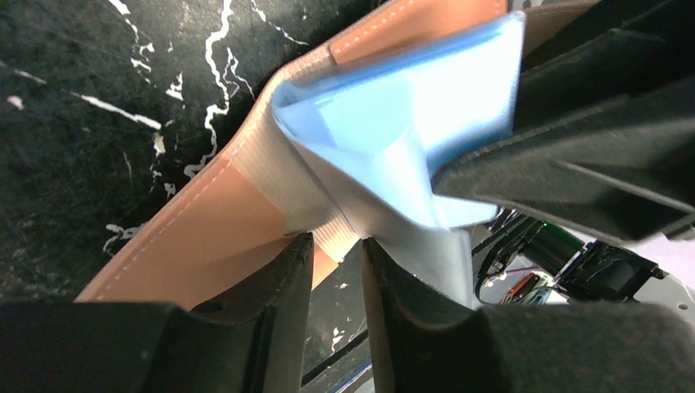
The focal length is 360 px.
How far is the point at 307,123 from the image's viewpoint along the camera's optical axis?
94 millimetres

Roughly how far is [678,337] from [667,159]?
94 mm

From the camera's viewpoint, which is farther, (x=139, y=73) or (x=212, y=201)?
(x=212, y=201)

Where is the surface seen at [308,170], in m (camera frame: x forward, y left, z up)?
(0.123, 0.011, 0.010)

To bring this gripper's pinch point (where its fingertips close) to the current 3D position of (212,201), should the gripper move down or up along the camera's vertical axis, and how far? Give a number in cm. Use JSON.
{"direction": "up", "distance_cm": 1.7}

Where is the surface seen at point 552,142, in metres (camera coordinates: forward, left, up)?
(0.098, -0.059, 0.016)

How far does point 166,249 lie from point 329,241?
0.068 meters

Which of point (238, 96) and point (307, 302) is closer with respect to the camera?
point (238, 96)

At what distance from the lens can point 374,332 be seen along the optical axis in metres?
0.097

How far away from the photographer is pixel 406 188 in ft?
0.361

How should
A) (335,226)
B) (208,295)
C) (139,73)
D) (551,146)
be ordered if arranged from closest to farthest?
(139,73)
(551,146)
(208,295)
(335,226)

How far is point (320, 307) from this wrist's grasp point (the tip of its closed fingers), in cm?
7.8

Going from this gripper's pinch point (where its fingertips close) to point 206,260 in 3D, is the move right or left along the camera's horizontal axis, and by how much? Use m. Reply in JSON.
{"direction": "left", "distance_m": 0.042}

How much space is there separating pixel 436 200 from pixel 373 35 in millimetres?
55

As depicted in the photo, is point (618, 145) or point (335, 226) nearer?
point (618, 145)

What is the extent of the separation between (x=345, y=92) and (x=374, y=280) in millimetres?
51

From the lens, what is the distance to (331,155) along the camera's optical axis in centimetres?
9.9

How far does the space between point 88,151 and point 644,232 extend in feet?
0.548

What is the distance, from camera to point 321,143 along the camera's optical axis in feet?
0.318

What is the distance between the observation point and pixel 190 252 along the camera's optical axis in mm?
111

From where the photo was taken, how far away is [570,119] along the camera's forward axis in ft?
0.324

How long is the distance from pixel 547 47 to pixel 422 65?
2.14 inches

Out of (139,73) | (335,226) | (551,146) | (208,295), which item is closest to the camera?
(139,73)

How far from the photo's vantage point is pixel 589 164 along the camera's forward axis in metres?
0.103

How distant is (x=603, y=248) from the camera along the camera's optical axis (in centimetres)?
43.4

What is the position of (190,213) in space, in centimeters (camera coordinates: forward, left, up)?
(10.2, 4.3, -0.4)

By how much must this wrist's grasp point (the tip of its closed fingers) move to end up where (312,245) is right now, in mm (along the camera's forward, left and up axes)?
(-7, 9, 0)
